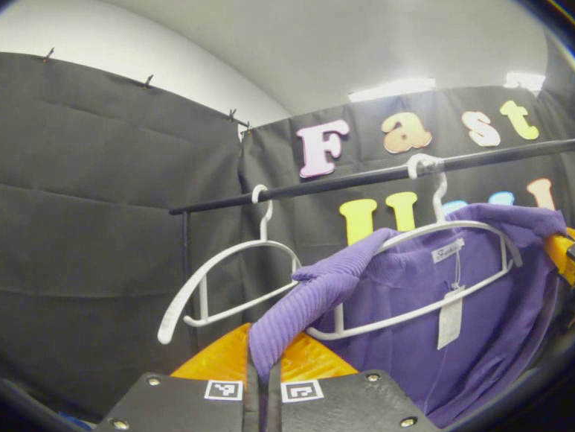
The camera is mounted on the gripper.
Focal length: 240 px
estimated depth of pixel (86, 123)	665 mm
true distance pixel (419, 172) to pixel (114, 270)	947 mm
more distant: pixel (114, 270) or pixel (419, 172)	pixel (114, 270)
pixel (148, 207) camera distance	857 mm
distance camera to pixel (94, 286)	609 mm
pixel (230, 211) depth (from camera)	1196 mm
